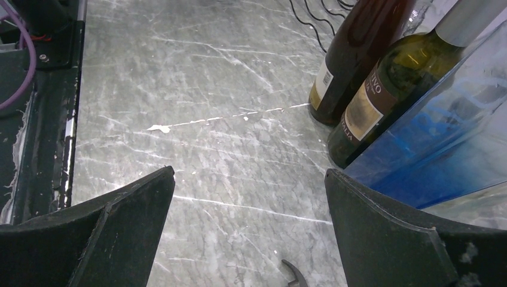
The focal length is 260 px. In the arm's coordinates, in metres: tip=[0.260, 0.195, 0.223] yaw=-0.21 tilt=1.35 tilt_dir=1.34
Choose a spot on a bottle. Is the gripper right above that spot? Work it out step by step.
Bottle: pixel (423, 56)
Spot straight below the gripper: (240, 231)
Error right in the image ~ 0.153 m
Error up in the image ~ 0.118 m
Image right, in the arm's axes = (cos(yaw), sin(yaw)) = (cos(-0.21), sin(-0.21)) = (0.978, -0.208)
Image up, in the arm's axes = (-sin(yaw), cos(yaw)) = (0.208, 0.978)
Move = error right * image right + error up * image up = 0.153 * (0.978, -0.208) + 0.118 * (0.208, 0.978) = (0.174, 0.084) m
Target = tip + move = (0.260, 0.195) + (0.174, 0.084) = (0.434, 0.279) m
Distance to move = sqrt(0.174**2 + 0.084**2) = 0.193 m
Lined up (within 0.02 m)? 0.193 >= 0.02, so no
